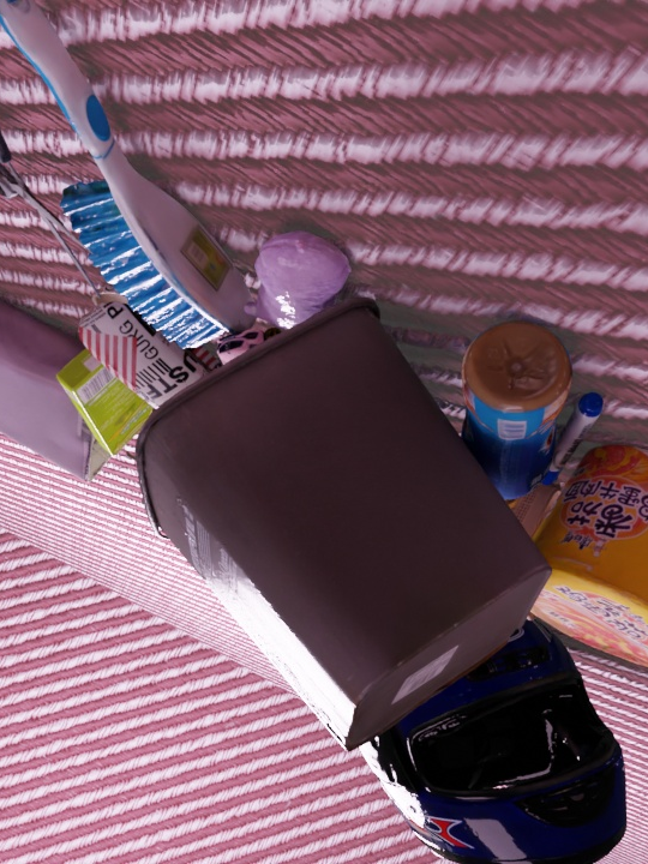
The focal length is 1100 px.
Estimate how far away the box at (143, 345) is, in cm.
97.0
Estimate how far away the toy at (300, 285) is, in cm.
73.2
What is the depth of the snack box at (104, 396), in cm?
105.9
